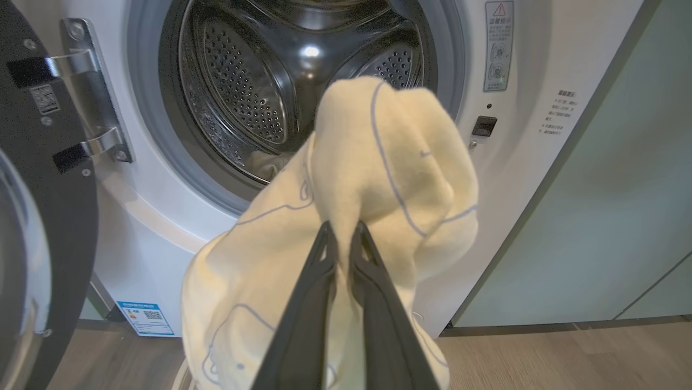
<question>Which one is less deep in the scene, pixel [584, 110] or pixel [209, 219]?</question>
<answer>pixel [584, 110]</answer>
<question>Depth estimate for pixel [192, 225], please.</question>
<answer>around 35.5 cm</answer>
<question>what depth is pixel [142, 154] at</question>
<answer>around 29.2 cm</answer>
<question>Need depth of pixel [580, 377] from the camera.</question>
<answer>around 55.0 cm</answer>
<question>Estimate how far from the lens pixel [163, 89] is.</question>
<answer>around 25.6 cm</answer>
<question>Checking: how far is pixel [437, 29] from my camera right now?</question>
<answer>around 23.3 cm</answer>
